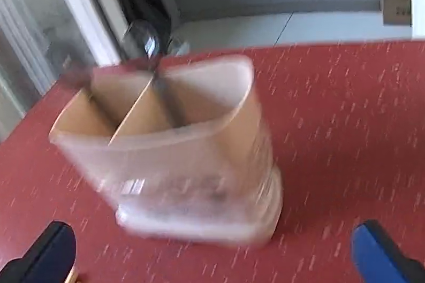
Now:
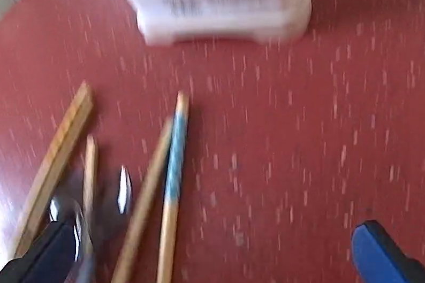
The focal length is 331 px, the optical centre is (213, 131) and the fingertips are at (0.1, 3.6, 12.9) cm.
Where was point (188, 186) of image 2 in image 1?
out of view
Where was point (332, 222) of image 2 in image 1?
out of view
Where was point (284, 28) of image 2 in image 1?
[251, 238]
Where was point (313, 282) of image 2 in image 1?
out of view
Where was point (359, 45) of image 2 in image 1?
[324, 252]
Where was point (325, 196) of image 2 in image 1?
out of view
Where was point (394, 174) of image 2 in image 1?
out of view
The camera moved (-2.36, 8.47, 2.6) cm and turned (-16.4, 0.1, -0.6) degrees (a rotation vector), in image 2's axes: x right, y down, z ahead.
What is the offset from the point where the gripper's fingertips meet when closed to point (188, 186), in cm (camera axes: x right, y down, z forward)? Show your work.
Match in image 1: out of view, so can't triangulate
Estimated depth ≈ 19.3 cm
Right of the camera = (x - centre x) × depth / focal length = (188 - 213) × 19.3 / 331 = -1.5 cm
Down from the camera = (y - centre y) × depth / focal length = (186 - 131) × 19.3 / 331 = 3.2 cm
Offset = (right, down, depth) - fingertips = (-1.5, 3.2, 19.3) - (0.1, 3.6, 12.9) = (-1.6, -0.4, 6.4) cm
Between the fingers? no
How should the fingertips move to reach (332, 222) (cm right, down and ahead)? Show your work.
Match in image 1: out of view, so can't triangulate
Estimated depth ≈ 15.6 cm
Right of the camera ≈ 6.0 cm
Down from the camera ≈ 4.6 cm
Offset = (right, down, depth) - fingertips = (6.0, 4.6, 15.6) - (0.1, 3.6, 12.9) = (5.9, 1.0, 2.7) cm
Between the fingers? no
